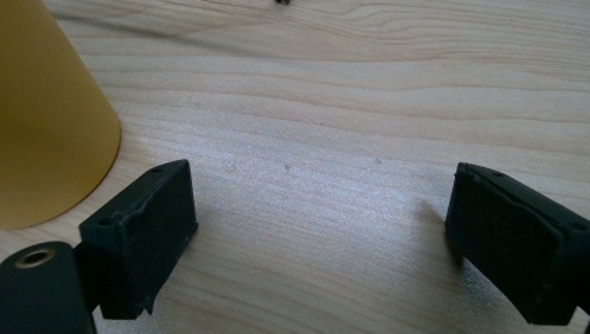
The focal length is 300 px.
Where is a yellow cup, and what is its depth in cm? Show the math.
Location: (60, 131)
Edges: (59, 31), (59, 213)
Span in the image = 213 − 31 = 182 px
Physical span ≈ 5.6 cm
Depth = focal length × physical span / span in the image = 300 × 5.6 / 182 = 9.2 cm
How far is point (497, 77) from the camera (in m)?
0.13
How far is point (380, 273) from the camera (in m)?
0.09
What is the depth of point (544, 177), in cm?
10.8
